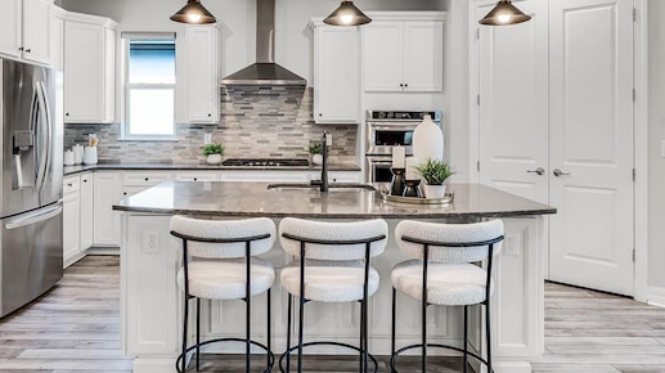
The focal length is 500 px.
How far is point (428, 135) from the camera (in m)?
2.88
